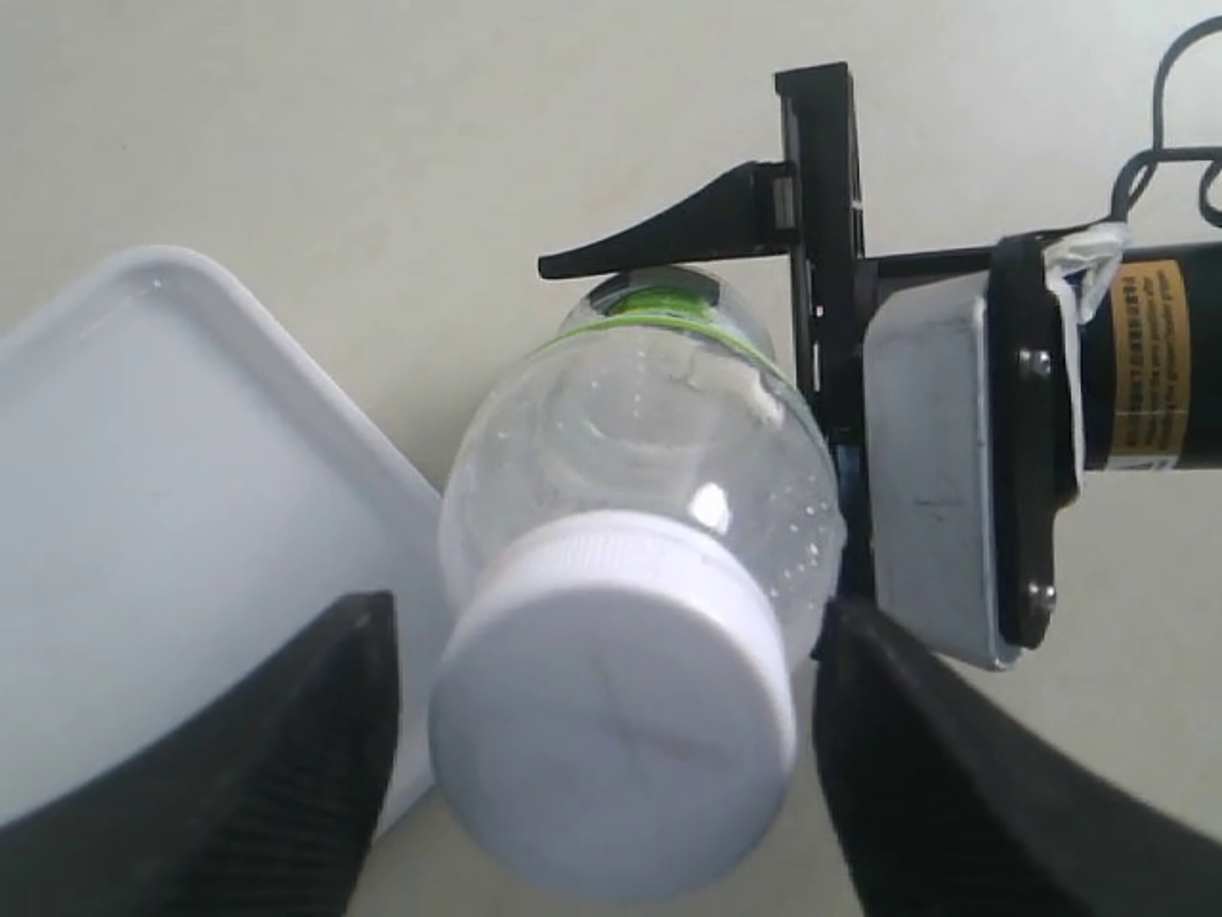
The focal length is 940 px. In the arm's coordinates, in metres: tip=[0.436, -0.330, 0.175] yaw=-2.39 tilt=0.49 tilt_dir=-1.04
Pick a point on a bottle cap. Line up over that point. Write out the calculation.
Bottle cap: at (611, 740)
Spot straight below the gripper: (621, 666)
Gap right in the picture ≈ -0.004 m
Gap up in the picture ≈ -0.003 m
Picture right, in the arm's axes = (cos(yaw), sin(yaw)) = (cos(-2.39), sin(-2.39)) = (-0.731, -0.683)
Picture up, in the arm's axes = (-sin(yaw), cos(yaw)) = (0.683, -0.731)
Move = gap right × picture right + gap up × picture up = -0.004 × (-0.731, -0.683) + (-0.003) × (0.683, -0.731) = (0.001, 0.005) m
New position = tip + move = (0.436, -0.330) + (0.001, 0.005) = (0.437, -0.325) m
Length of the move = √(0.001² + 0.005²) = 0.005 m
Already lined up (within 0.02 m)? 0.005 < 0.02, so yes
